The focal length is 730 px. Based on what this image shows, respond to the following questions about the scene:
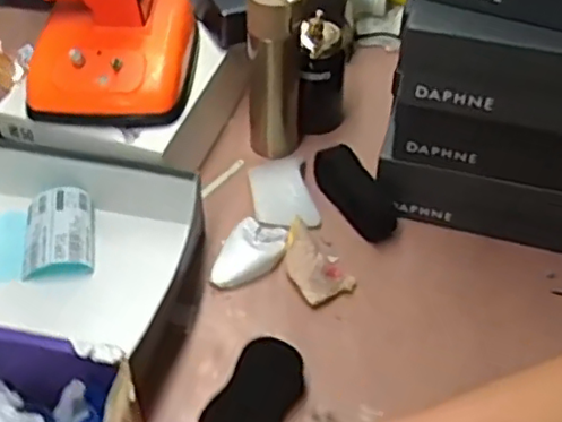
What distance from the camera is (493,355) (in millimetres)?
775

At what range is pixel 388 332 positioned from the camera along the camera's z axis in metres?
0.79

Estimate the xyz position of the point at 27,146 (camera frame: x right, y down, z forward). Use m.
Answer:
(-0.294, -0.074, 0.833)

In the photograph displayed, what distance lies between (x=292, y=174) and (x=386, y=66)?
0.967ft

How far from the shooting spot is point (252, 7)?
2.625ft

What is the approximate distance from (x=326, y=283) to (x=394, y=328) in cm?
8.4

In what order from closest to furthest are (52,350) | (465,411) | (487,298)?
(465,411) → (52,350) → (487,298)

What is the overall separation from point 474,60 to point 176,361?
1.357 feet

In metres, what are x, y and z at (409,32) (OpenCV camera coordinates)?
(0.120, -0.167, 0.681)

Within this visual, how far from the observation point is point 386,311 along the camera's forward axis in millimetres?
799

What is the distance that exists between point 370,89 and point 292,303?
374mm

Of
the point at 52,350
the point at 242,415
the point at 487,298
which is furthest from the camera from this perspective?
the point at 487,298

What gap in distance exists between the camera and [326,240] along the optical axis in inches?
33.81

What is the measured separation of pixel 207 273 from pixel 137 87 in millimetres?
222

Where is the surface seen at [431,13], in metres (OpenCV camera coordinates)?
(0.142, -0.187, 0.689)

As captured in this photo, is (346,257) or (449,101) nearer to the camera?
(449,101)

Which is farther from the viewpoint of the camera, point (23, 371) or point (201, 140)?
point (201, 140)

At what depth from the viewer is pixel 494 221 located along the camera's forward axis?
85.1 cm

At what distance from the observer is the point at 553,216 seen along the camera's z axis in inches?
32.37

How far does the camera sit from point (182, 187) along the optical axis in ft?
2.70

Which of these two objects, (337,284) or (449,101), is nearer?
(449,101)

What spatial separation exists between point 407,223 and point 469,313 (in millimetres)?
130

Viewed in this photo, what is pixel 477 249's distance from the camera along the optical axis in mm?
851
